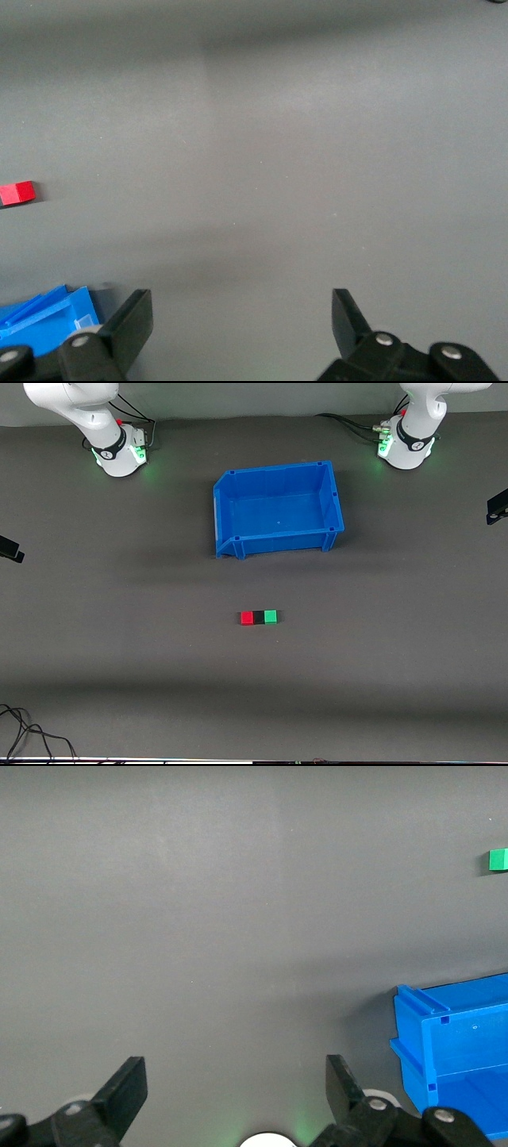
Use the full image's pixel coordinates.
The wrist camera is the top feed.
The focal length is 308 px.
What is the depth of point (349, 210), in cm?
57.3
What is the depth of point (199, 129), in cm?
55.3
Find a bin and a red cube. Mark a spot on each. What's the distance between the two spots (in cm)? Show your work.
Bin: pixel (44, 313), depth ≈ 52.3 cm
Red cube: pixel (16, 192), depth ≈ 55.9 cm
Offset in the image plane ≈ 22.1 cm
Depth offset = 55.9 − 52.3 = 3.6 cm
Straight-line distance = √(offset in the image plane² + depth offset²) = √(22.1² + 3.6²) = 22.4 cm
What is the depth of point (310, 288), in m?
0.60
